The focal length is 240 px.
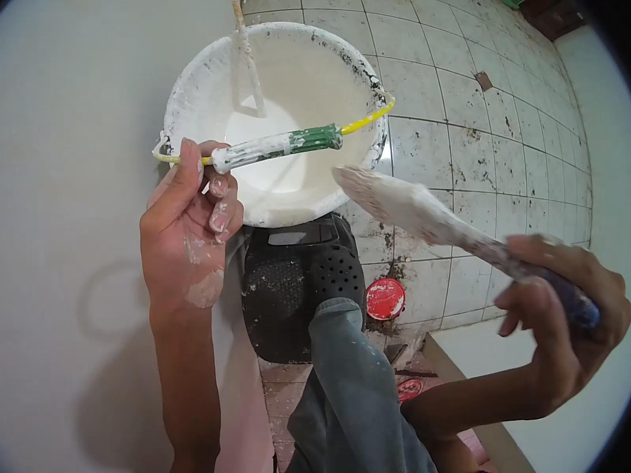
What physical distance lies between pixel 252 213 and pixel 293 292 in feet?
0.897

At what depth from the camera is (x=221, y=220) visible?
154 millimetres

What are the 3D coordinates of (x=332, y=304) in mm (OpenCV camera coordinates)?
(32, 124, 428)

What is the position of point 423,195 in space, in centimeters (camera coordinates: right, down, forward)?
(5.8, -2.2, 11.9)

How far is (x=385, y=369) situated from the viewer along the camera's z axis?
27.2cm

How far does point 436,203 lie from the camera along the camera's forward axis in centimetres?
11.8

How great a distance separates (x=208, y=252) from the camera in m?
0.171

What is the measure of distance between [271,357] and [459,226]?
541 mm

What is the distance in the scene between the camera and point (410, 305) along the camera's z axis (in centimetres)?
103.7

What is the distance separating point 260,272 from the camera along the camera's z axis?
1.612 feet

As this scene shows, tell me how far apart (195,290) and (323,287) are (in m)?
0.326

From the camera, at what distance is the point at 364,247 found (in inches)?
37.80

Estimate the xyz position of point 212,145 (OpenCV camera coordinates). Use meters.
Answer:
(-0.064, -0.059, 0.136)

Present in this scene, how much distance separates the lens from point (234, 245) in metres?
0.823

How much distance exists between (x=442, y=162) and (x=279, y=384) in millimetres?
1331

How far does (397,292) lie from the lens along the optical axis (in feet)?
3.256

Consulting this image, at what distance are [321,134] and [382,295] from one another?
96.3 centimetres

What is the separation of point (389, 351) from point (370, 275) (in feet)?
1.439
